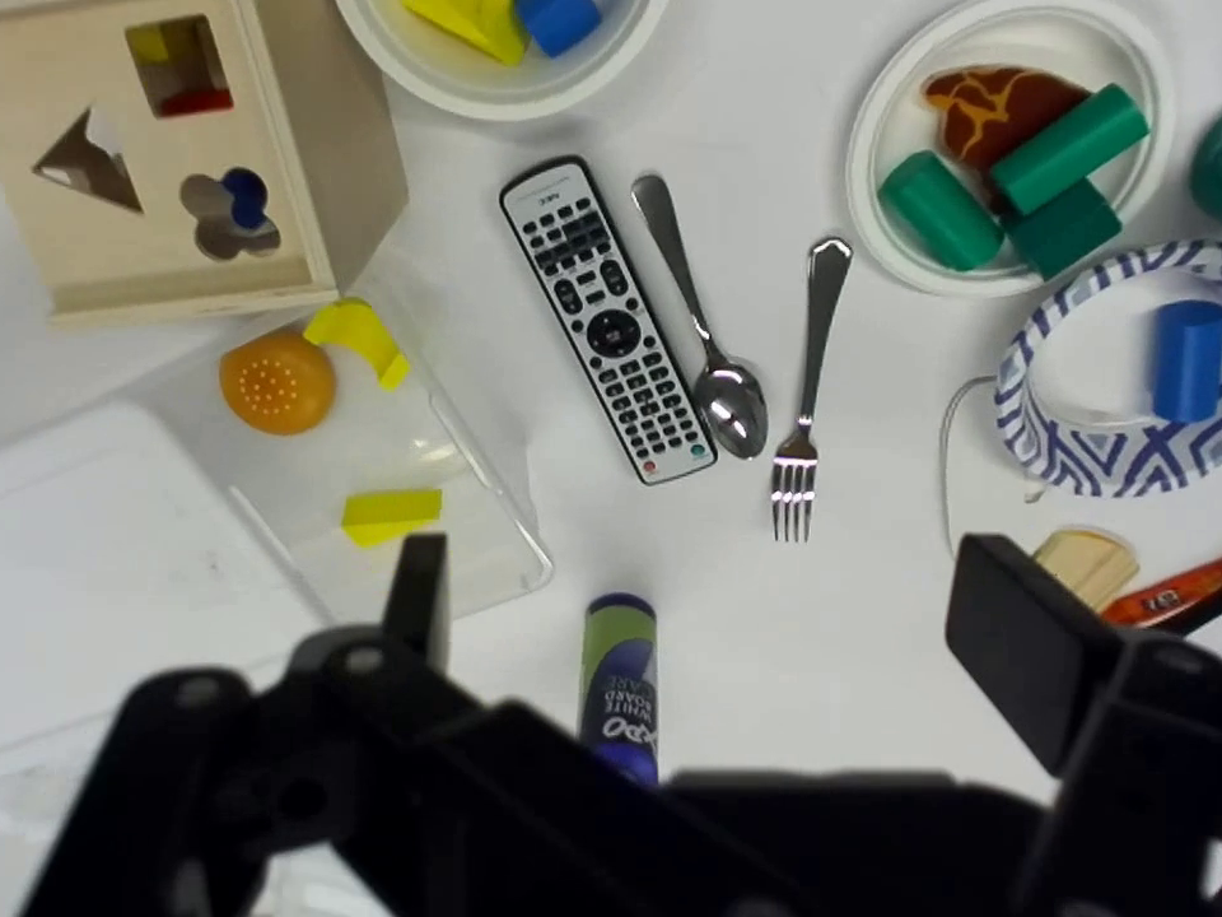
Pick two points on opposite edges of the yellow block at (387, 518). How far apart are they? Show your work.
True size ≈ 6.5 cm
Endpoints: (342, 520), (438, 517)
Apparent size = sqrt((438 - 342)^2 + (520 - 517)^2) = 96 px
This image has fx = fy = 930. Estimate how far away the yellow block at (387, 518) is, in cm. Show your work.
Depth = focal length * true size / apparent size = 930 * 6.5 / 96 = 63.0 cm
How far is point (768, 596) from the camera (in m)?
0.649
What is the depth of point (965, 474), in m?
0.580
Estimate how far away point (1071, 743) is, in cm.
12.8
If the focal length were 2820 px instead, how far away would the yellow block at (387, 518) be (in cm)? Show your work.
Depth = focal length * true size / apparent size = 2820 * 6.5 / 96 = 190.9 cm
